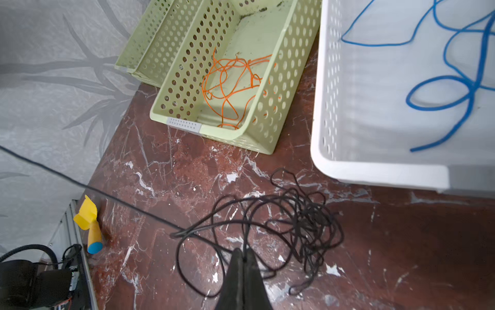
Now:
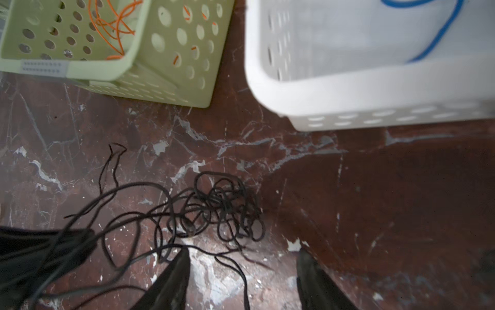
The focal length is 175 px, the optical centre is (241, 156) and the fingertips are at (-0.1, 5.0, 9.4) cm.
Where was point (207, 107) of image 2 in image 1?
[270, 154]
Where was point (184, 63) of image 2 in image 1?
[264, 129]
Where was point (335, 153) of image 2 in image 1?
[369, 202]
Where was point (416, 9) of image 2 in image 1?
[433, 113]
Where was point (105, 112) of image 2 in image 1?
[194, 146]
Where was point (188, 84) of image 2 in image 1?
[263, 140]
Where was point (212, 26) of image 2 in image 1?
[282, 104]
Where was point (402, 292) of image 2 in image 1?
out of view
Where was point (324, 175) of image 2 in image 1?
[359, 218]
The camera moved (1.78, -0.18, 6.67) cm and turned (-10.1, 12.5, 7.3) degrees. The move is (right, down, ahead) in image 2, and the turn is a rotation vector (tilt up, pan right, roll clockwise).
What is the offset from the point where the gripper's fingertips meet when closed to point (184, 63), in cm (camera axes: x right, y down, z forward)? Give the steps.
Same point in image 1: (264, 129)
Lens distortion: small
Without the rotation = (264, 129) rotated by (10.1, -12.5, -7.3) degrees = (220, 96)
Parallax in x = 220 - 184 = 36 px
Pixels from centre = 220 - 241 = -21 px
Depth = (focal length × move right - pixels from centre × move ahead) / parallax = (175 × 1.78 - (-21) × 6.67) / 36 = (311.5 - (-140.07)) / 36 = 451.57 / 36 = 12.5 cm
Right of the camera ≈ -4.1 cm
Down from the camera ≈ -6.2 cm
Offset = (right, down, depth) - fingertips = (-4.1, -6.2, 12.5) - (-0.1, 5.0, 9.4) = (-4.0, -11.2, 3.1) cm
Between the fingers? no
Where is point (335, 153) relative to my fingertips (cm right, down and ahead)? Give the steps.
Same point in image 1: (369, 202)
Lens distortion: small
Without the rotation = (369, 202) rotated by (10.1, -12.5, -7.3) degrees = (318, 155)
Parallax in x = 318 - 335 = -17 px
Pixels from centre = 318 - 241 = 77 px
Depth = (focal length × move right - pixels from centre × move ahead) / parallax = (175 × 1.78 - 77 × 6.67) / (-17) = (311.5 - 513.59) / (-17) = -202.09 / (-17) = 11.9 cm
Right of the camera = (x - centre x) × depth / focal length = (335 - 241) × 11.9 / 175 = 6.4 cm
Down from the camera = (y - centre y) × depth / focal length = (153 - 156) × 11.9 / 175 = -0.2 cm
Offset = (right, down, depth) - fingertips = (6.4, -0.2, 11.9) - (-0.1, 5.0, 9.4) = (6.5, -5.2, 2.5) cm
Between the fingers? no
